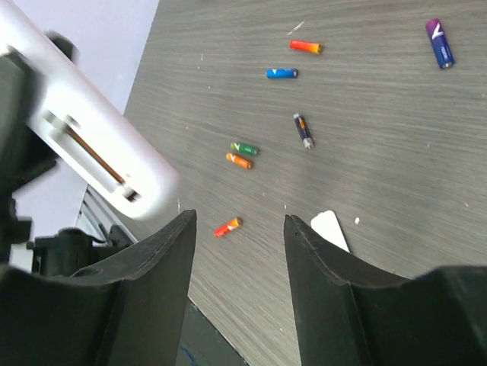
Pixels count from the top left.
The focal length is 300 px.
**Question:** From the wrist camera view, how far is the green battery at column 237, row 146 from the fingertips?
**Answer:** 0.232 m

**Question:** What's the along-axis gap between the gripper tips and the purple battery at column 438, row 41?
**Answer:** 0.155 m

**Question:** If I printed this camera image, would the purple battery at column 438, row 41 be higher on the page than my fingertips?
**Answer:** yes

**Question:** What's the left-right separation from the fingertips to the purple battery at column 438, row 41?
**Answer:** 0.157 m right

